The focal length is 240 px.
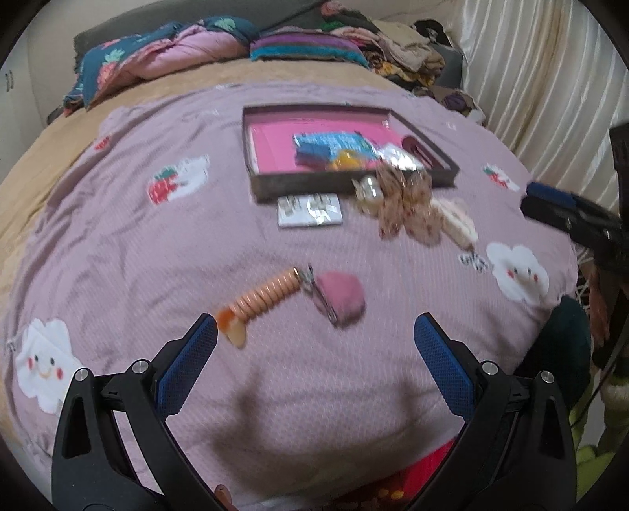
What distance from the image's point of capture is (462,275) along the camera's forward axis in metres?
0.227

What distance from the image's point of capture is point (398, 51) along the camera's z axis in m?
1.216

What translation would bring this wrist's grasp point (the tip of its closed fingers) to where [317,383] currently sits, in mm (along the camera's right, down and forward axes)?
(3, 60, 24)

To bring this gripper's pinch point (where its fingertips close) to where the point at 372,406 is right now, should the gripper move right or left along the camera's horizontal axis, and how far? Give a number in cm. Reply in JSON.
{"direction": "right", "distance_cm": 4.3}

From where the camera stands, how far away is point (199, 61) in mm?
836

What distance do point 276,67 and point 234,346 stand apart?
1.031m

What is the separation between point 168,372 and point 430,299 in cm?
21.3

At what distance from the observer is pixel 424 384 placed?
0.158 meters

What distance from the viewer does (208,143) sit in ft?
1.093

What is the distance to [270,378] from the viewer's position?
0.154 metres

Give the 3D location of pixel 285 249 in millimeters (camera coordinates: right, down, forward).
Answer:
(-26, -2, 224)

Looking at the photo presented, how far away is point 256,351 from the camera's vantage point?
0.166m

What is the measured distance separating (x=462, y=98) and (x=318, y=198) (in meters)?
1.723

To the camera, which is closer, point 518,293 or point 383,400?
point 383,400

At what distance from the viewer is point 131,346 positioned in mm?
150

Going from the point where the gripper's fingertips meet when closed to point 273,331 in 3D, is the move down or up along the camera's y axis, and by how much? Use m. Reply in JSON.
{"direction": "down", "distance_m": 0.027}

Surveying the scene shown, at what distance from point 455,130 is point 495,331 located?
54.2cm

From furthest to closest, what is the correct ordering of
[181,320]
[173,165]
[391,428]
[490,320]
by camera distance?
[173,165] > [490,320] > [181,320] > [391,428]

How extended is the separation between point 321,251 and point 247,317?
92 mm

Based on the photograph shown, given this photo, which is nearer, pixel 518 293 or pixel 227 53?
pixel 518 293

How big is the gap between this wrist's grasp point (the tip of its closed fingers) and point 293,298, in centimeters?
6.7

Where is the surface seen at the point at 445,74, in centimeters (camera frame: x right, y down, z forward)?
(103.4, -138.6, 130.9)

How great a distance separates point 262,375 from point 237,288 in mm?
75

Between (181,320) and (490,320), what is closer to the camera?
(181,320)

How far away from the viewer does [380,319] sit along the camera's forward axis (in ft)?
0.623

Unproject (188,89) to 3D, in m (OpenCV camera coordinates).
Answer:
(-0.410, -0.524, 0.581)

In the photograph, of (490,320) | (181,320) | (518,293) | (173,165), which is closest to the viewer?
(181,320)
